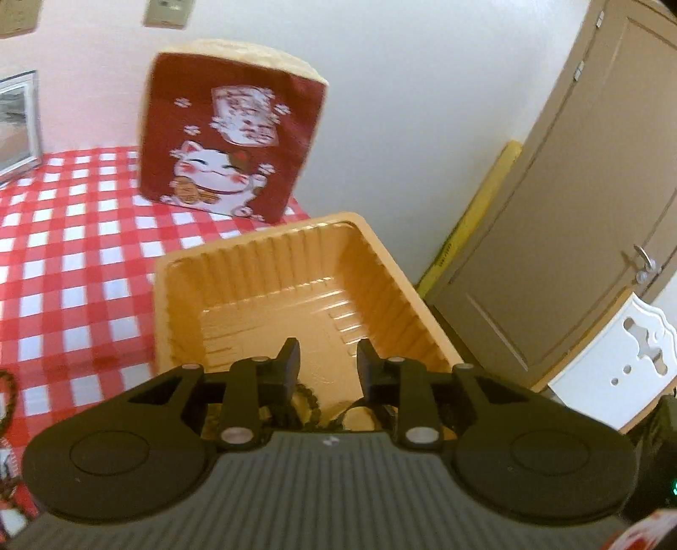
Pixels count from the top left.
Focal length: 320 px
(1) Tell me if point (338,86) is nearer to the camera than 200 centimeters.
Solution: Yes.
(2) I want the depth gap: how far behind the orange plastic tray at (271,271) is the door at (571,212), in cm?
Solution: 75.2 centimeters.
(3) In the actual world, the red checked tablecloth at (64,237) is how far from the orange plastic tray at (271,271), in cm?
Solution: 28.0 centimeters.
(4) Estimate how far from the lens the red checked tablecloth at (64,237) is. Report lengths in cm.
Solution: 29.1 centimeters.
(5) What's the distance from my viewpoint to point (421,214), in cm?
Solution: 126.4 centimeters.
